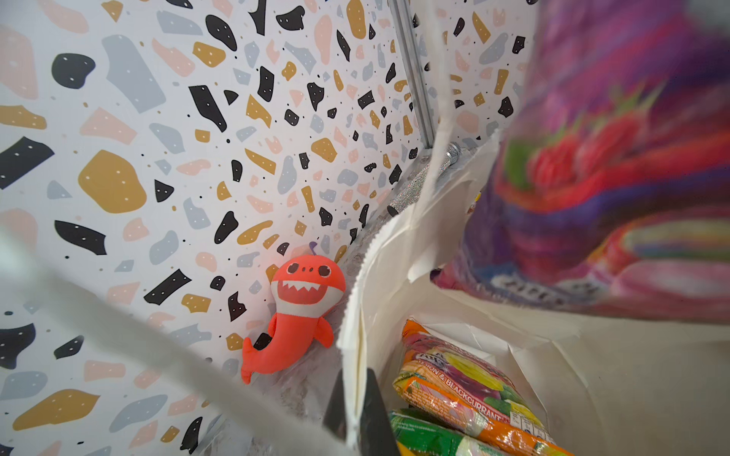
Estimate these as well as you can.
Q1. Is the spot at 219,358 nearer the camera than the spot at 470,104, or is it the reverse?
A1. the spot at 219,358

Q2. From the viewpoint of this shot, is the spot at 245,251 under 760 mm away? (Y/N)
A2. Y

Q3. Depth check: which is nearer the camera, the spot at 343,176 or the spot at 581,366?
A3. the spot at 581,366

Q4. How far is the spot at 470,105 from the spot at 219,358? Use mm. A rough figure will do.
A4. approx. 747 mm

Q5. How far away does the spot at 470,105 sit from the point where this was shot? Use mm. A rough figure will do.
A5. approx. 639 mm

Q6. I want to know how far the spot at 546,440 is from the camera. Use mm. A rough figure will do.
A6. approx. 167 mm

